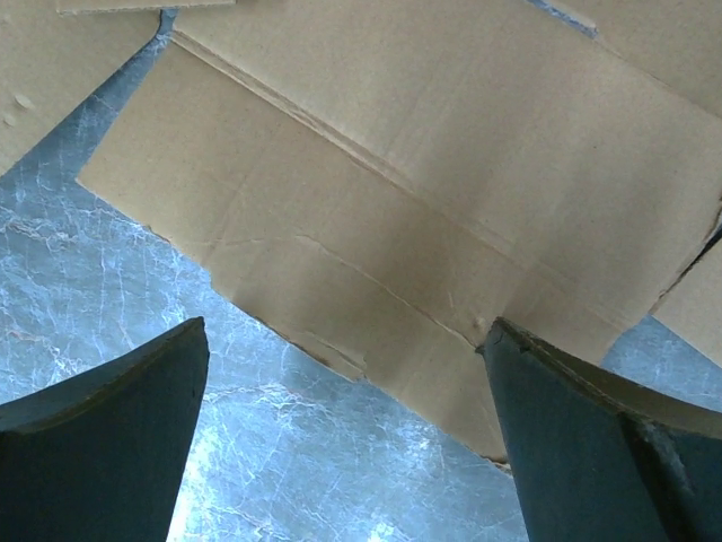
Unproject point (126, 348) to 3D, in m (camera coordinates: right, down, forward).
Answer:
(-0.094, 0.031, 0.192)

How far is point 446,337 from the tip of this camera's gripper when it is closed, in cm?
3.6

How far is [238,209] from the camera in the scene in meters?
0.162

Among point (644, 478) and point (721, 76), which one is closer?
point (644, 478)

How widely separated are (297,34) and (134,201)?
0.252ft

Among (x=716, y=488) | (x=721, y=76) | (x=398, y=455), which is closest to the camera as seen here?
(x=716, y=488)

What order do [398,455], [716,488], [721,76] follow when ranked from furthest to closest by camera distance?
[398,455] → [721,76] → [716,488]

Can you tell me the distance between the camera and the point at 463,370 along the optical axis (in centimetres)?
16.4

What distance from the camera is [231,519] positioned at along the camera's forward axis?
0.643 ft

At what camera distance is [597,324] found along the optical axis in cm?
15.3

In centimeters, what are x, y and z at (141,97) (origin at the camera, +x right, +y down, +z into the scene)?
(-7.4, -5.8, 16.2)

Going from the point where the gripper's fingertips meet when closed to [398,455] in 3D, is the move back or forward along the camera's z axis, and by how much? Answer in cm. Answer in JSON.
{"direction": "forward", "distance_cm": 2.6}

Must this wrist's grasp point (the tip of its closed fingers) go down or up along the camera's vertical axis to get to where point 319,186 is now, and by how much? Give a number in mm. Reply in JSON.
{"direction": "up", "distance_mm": 45}

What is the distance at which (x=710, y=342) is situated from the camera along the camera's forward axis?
0.482 ft

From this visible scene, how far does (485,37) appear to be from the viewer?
14.5cm

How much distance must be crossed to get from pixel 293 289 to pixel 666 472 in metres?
0.121

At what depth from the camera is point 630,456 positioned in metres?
0.073

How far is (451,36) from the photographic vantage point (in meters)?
0.147

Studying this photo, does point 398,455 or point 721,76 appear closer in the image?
point 721,76

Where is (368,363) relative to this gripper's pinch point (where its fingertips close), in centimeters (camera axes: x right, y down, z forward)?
(0.7, 1.5, 2.1)

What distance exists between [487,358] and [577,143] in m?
0.069

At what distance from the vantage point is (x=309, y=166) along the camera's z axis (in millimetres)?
160

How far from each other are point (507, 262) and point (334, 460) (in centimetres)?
9.6

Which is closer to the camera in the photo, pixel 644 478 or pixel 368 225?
pixel 644 478

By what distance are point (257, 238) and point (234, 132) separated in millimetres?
36

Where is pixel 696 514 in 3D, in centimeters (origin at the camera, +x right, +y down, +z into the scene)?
(4.2, 3.0, 6.1)

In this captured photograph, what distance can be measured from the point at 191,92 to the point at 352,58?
5.5 centimetres
